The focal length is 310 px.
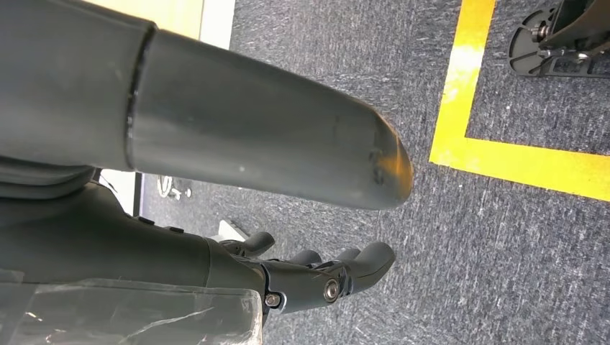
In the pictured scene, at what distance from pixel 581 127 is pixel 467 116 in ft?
0.523

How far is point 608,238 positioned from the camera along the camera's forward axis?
40.7cm

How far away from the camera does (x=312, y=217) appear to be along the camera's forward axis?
884 mm

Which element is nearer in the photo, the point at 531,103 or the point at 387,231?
the point at 531,103

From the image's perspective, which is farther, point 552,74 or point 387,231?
point 387,231

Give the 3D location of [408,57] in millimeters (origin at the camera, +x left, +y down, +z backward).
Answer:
(-219, -249, -641)

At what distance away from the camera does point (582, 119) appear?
1.402ft

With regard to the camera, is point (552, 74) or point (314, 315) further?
point (314, 315)

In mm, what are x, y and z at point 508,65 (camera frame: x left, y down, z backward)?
(-327, -177, -489)

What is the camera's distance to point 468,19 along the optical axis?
1.788 feet

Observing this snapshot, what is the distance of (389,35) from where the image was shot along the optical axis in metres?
0.677

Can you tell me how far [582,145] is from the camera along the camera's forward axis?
42.7cm

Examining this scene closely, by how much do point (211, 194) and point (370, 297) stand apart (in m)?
0.954

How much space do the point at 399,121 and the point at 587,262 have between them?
38.3 cm

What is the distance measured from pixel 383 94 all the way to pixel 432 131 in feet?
0.494

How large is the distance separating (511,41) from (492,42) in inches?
1.27

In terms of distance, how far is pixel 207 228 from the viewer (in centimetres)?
148.0

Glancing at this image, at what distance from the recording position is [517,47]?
0.483 meters

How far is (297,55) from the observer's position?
0.938m

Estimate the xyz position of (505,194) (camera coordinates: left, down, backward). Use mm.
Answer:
(-329, 29, -501)

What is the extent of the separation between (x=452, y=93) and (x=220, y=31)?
1.091 meters
